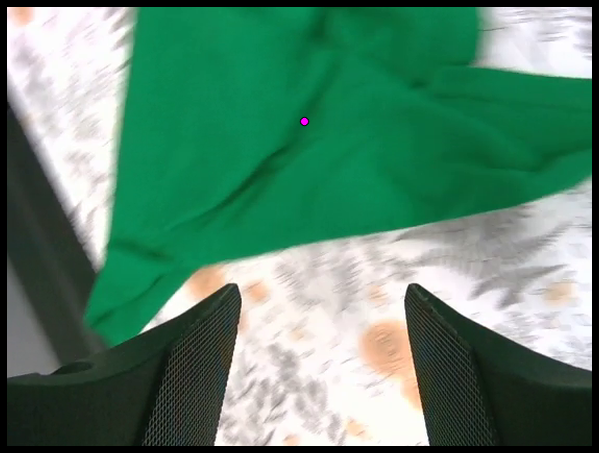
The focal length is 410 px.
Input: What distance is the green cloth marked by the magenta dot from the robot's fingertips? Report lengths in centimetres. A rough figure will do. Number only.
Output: 17
